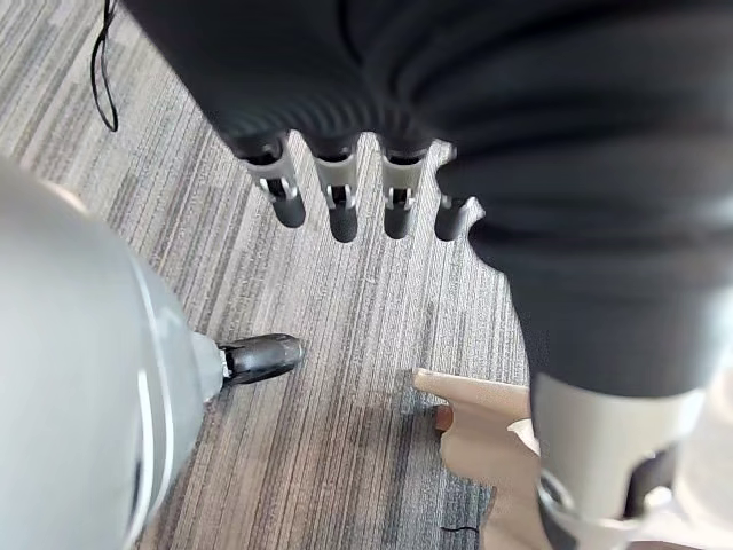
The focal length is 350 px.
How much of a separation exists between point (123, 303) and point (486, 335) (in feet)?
1.843

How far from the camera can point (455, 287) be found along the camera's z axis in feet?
2.033

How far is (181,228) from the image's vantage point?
503 millimetres

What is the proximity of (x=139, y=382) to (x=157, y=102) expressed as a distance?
555mm

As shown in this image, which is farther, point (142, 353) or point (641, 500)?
point (142, 353)

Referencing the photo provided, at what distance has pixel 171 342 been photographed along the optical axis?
187 mm

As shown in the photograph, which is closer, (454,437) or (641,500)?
(641,500)

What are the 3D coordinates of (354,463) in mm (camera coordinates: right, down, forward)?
(-32, 255, 505)

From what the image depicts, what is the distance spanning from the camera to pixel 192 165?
52.6 centimetres

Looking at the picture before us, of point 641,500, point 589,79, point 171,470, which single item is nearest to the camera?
point 589,79

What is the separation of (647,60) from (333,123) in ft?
0.194

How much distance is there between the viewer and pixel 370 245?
0.591 meters

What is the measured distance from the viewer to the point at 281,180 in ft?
0.435

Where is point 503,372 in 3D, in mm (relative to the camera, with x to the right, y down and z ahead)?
(218, 149, 602)

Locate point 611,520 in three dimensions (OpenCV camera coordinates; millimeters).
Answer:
(43, 43, 65)

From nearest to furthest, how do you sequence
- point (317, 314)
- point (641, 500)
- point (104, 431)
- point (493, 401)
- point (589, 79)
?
point (589, 79) → point (641, 500) → point (104, 431) → point (493, 401) → point (317, 314)

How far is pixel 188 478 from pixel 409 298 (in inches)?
15.67

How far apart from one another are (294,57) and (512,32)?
0.036m

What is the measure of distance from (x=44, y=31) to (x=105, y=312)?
2.241ft

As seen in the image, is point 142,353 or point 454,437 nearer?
point 142,353

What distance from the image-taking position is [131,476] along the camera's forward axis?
0.137 m

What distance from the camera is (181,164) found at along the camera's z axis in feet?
1.712

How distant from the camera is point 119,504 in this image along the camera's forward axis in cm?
13.1
